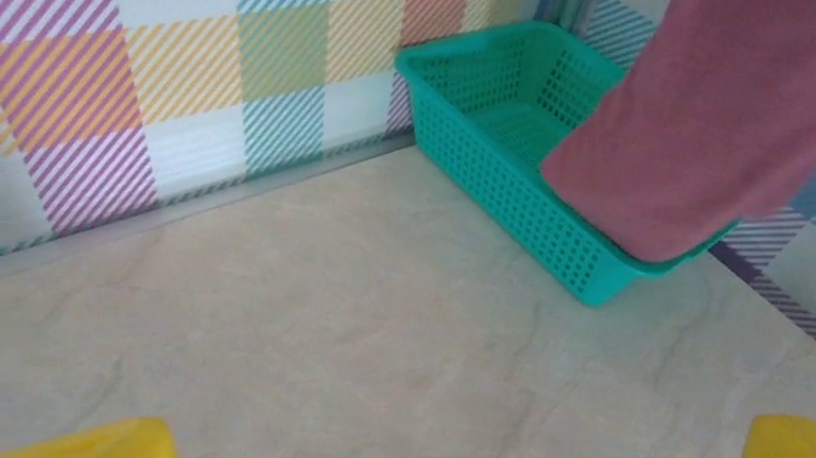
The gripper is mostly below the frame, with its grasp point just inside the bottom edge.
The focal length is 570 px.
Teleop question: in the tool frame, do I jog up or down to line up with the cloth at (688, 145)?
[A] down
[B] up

[A]

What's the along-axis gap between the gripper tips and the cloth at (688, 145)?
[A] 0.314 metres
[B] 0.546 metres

[A]

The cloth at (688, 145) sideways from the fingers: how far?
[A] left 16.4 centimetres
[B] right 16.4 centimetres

[B]

